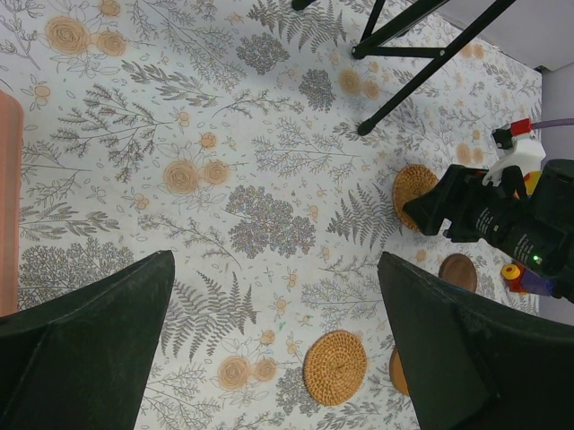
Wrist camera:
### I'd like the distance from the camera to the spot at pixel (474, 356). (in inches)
About 3.0 in.

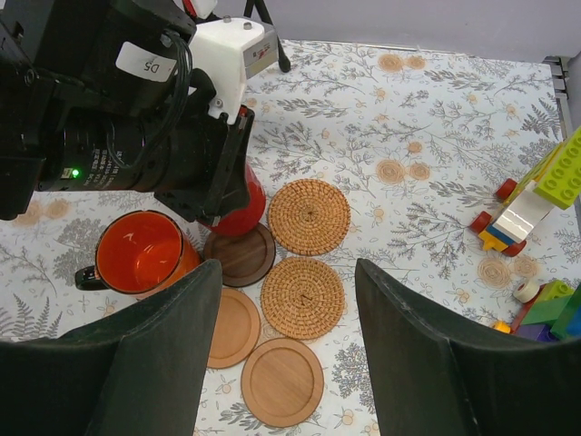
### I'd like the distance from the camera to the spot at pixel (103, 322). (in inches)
About 3.3 in.

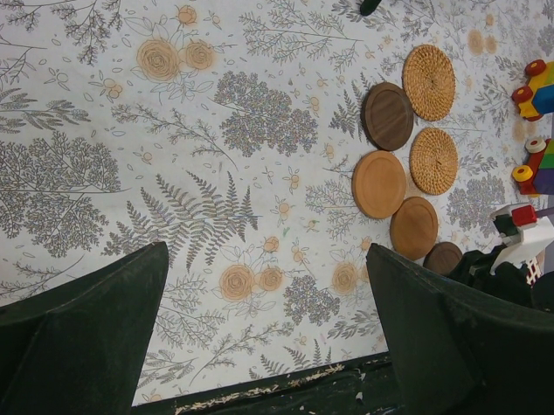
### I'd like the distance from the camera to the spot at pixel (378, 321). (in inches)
About 18.4 in.

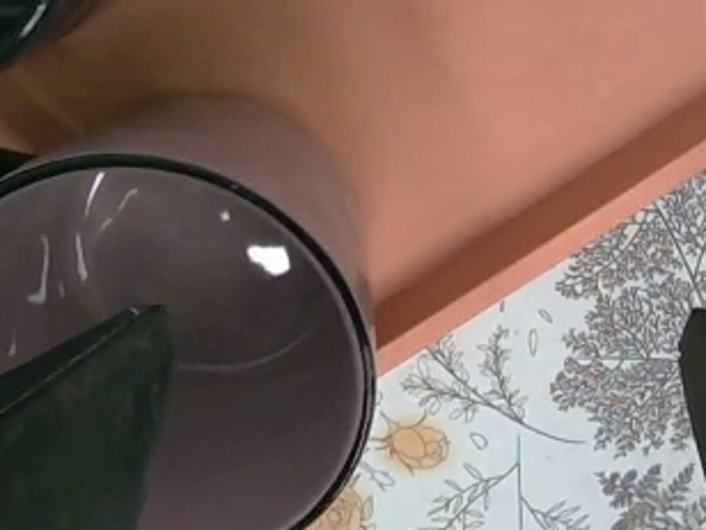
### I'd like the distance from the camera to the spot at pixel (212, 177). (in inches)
About 6.3 in.

